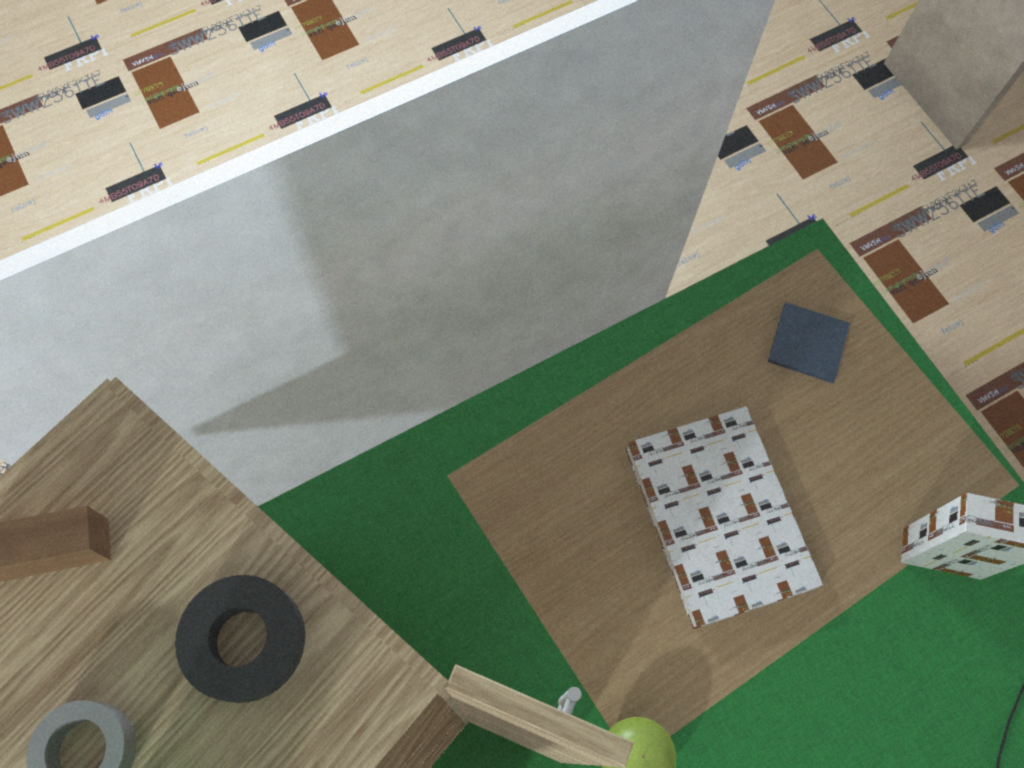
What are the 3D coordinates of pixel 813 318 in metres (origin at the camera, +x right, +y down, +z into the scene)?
(0.390, -0.085, 1.254)

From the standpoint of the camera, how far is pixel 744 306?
4.162 feet

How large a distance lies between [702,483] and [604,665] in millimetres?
242

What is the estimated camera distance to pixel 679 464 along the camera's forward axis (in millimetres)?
1165

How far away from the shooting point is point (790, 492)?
1.18 meters

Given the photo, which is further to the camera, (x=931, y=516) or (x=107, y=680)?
(x=931, y=516)

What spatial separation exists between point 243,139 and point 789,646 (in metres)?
1.63

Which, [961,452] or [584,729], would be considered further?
[961,452]

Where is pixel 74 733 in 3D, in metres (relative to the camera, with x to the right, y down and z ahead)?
(-0.241, 0.192, 0.534)

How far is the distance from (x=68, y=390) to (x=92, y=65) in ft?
4.50

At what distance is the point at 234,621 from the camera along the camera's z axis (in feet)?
1.83

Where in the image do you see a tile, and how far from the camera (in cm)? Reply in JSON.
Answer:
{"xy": [809, 342], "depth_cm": 124.2}

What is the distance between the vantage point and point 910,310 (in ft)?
6.68

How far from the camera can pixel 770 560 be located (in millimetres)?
1125

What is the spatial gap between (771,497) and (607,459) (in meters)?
0.20

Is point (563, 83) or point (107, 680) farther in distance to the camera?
point (563, 83)

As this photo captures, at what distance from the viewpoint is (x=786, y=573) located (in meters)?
1.12

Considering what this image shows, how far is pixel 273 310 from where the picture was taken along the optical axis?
1240mm
